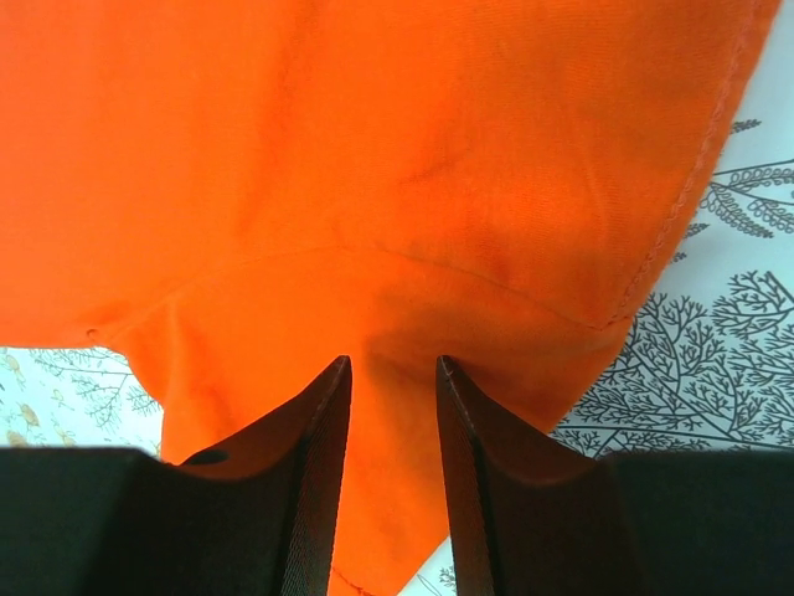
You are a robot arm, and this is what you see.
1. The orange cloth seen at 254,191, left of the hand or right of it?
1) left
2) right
1
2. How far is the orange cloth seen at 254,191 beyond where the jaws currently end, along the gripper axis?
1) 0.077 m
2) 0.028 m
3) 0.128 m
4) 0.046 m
4
